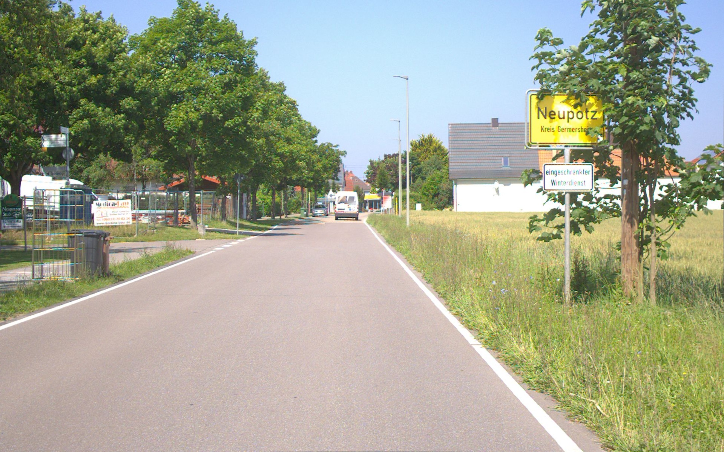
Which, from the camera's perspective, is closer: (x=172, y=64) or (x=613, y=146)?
(x=613, y=146)

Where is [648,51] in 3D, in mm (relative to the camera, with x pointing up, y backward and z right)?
(1963, -14984, 3352)

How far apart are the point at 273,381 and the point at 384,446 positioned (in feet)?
10.2

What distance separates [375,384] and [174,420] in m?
2.38

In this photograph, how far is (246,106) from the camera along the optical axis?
2253 inches

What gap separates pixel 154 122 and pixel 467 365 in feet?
158

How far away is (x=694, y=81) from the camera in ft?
48.6

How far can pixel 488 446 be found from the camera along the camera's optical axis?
26.8ft

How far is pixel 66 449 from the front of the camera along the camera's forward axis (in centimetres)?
802

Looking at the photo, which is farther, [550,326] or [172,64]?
[172,64]

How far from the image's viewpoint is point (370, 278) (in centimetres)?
2599

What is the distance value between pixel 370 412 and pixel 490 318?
19.6ft

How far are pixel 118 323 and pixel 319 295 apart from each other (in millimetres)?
5150

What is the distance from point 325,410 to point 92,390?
212cm

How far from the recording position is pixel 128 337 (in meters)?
14.8

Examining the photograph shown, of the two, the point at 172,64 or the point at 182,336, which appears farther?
the point at 172,64

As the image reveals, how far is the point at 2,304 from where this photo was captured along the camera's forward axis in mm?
18958

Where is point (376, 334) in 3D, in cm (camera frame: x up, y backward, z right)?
(-132, -1508, 20)

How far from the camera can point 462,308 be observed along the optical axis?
18.2m

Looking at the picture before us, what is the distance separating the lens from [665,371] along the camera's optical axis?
359 inches

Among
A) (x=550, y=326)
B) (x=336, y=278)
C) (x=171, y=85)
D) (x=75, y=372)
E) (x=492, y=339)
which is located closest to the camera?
(x=75, y=372)

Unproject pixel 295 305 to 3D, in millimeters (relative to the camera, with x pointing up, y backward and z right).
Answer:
(-1254, -19344, -962)

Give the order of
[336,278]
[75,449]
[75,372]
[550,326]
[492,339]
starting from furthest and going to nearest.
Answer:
[336,278] → [492,339] → [550,326] → [75,372] → [75,449]
